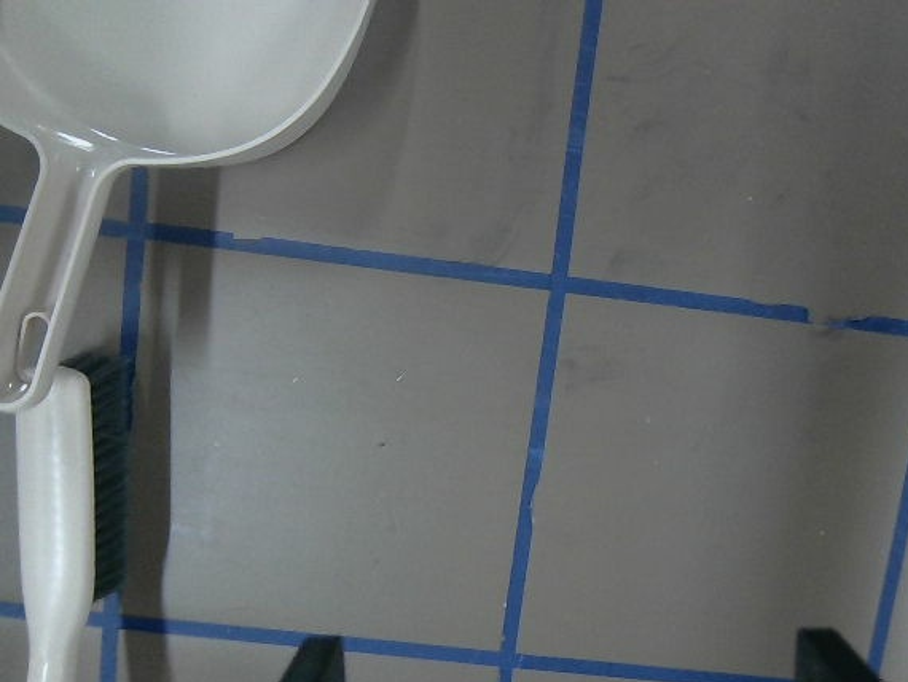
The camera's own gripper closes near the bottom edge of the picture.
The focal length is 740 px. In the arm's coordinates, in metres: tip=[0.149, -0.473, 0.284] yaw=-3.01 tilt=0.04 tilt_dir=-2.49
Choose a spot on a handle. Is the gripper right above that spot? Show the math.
Handle: at (54, 429)
Spot straight below the gripper: (518, 443)
Offset right in the image ~ -0.244 m
Offset up in the image ~ 0.020 m
Image right, in the arm's axes = (cos(yaw), sin(yaw)) = (cos(-3.01), sin(-3.01)) = (-0.991, -0.131)
Image up, in the arm's axes = (-sin(yaw), cos(yaw)) = (0.131, -0.991)
Move = offset right * image right + offset up * image up = -0.244 * (-0.991, -0.131) + 0.020 * (0.131, -0.991) = (0.244, 0.012) m
Goal = tip + move = (0.149, -0.473) + (0.244, 0.012) = (0.393, -0.461) m
Distance to move = sqrt(0.244**2 + 0.012**2) = 0.244 m
Lined up (within 0.02 m)? 0.244 >= 0.02, so no
